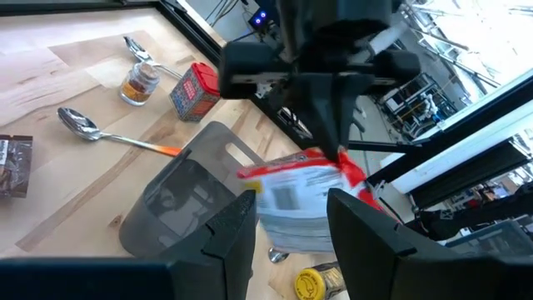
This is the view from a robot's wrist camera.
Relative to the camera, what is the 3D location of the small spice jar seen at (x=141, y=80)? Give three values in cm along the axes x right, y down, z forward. -18.2, -10.3, 38.4
